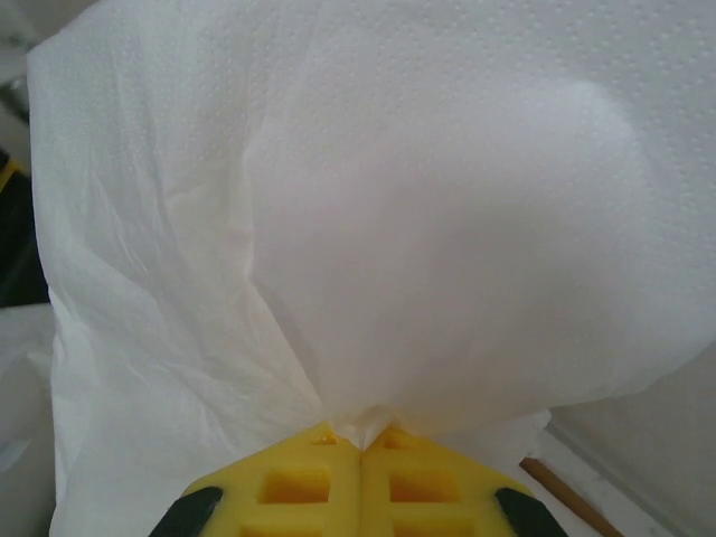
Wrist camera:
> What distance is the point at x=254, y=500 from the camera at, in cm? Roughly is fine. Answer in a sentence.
The point at x=254, y=500 has a depth from the camera of 6 cm.
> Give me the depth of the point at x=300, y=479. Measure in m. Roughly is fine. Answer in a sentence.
Looking through the camera, the point at x=300, y=479 is about 0.07 m away.
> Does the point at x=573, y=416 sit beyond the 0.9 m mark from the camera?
nope
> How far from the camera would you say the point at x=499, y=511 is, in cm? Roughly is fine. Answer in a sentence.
In camera coordinates, the point at x=499, y=511 has a depth of 6 cm.
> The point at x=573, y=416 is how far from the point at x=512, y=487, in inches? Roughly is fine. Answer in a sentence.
The direct distance between the point at x=512, y=487 and the point at x=573, y=416 works out to 27 in.
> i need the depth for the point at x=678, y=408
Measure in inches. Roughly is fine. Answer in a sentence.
The point at x=678, y=408 has a depth from the camera of 22 in.
